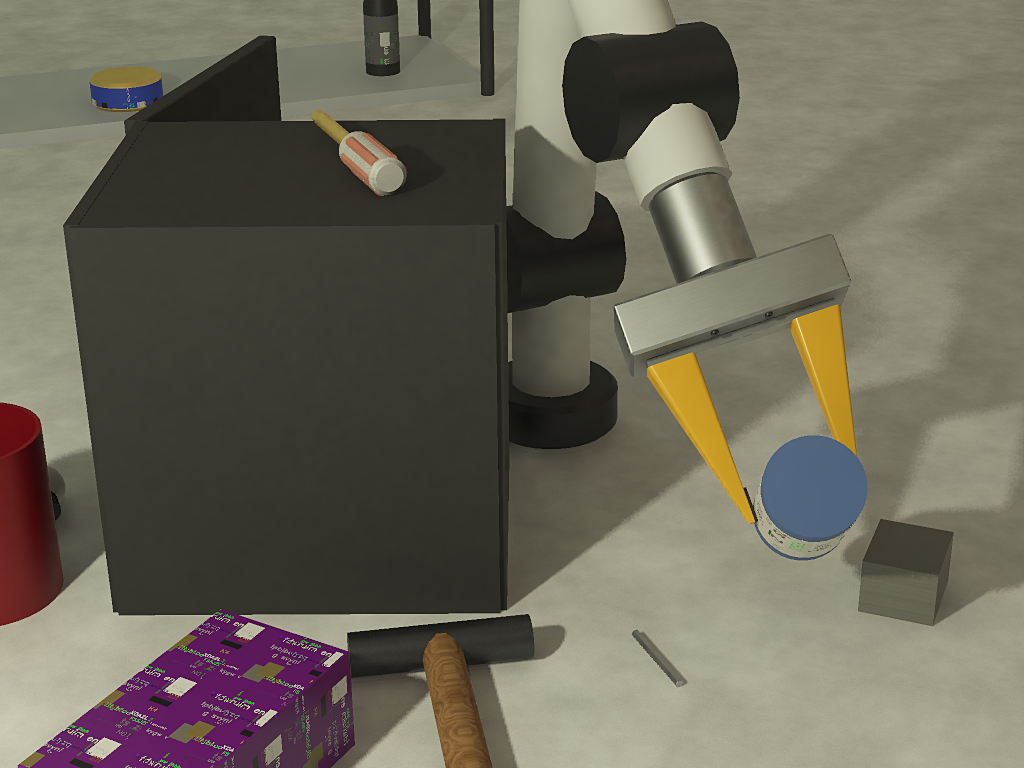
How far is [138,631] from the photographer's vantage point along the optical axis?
3.523 ft

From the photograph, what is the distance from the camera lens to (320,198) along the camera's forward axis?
102.0cm

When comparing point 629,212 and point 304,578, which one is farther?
point 629,212

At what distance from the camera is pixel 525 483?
1.242 m

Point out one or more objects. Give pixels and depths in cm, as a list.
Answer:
- screwdriver (365, 156): 102.1 cm

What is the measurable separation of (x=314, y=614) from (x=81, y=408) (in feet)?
1.211

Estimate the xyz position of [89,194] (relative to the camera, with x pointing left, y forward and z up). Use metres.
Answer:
(0.253, 1.029, 0.114)

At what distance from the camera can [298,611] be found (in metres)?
1.089

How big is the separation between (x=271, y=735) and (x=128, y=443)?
235mm

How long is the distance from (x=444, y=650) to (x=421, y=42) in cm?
146.3

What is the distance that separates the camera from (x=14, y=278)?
5.291ft

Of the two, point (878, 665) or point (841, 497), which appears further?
point (878, 665)

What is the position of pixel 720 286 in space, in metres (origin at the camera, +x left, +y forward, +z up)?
(-0.124, 1.025, 0.058)

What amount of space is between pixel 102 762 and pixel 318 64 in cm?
150.5

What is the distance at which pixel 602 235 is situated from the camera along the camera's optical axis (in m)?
1.247

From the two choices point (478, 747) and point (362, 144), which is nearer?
point (478, 747)

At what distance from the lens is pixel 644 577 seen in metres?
1.125

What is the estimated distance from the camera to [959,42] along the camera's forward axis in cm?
236.9
